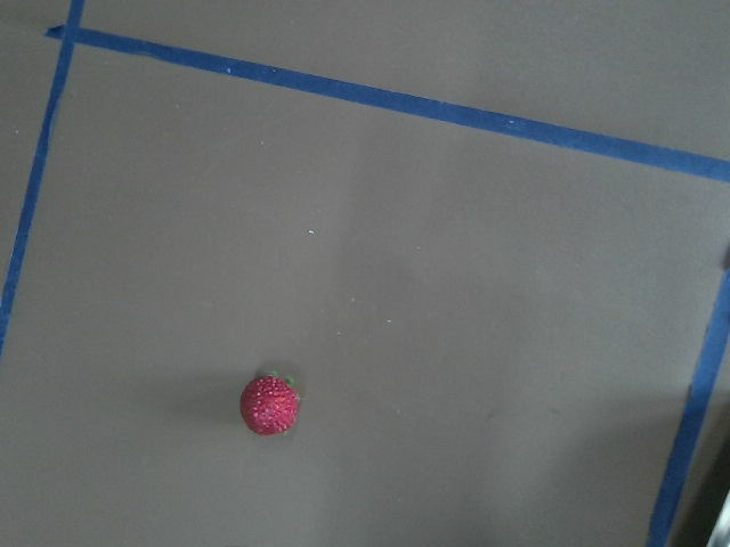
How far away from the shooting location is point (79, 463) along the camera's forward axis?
0.33m

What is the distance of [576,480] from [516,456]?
0.104 feet

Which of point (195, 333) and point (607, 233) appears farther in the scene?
point (195, 333)

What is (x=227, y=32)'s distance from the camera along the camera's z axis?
0.31m

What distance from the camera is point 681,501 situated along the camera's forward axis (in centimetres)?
26.0

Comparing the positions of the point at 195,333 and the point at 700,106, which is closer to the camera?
the point at 700,106

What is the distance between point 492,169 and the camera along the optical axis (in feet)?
0.91

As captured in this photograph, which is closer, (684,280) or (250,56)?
(684,280)

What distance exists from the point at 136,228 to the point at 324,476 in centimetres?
18.5

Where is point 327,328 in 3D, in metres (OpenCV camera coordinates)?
(-0.022, 0.032, 0.296)

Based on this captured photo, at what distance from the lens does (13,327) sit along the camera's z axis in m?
0.34

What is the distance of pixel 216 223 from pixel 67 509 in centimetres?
20.5

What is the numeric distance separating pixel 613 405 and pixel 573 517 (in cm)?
6.2

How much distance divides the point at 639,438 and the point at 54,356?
341mm

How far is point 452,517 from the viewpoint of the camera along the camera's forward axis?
0.28 metres

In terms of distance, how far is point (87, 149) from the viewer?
0.33 meters

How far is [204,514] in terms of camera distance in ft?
1.02

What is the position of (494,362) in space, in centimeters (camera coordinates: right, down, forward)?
(6.7, 4.8, 27.8)

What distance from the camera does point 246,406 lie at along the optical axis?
0.28 meters

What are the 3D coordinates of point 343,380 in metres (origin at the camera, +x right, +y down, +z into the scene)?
(-0.013, 0.061, 0.294)

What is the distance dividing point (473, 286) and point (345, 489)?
134mm
